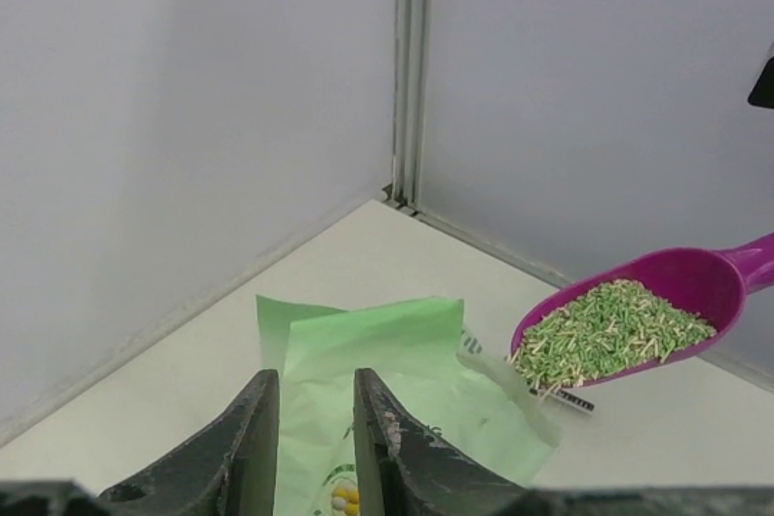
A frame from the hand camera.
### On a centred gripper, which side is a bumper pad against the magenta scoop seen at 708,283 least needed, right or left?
Left.

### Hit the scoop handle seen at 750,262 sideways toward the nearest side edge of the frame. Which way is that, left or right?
Right.

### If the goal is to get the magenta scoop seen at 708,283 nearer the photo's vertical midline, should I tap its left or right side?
Right.

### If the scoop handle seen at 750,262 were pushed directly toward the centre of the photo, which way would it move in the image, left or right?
Left.

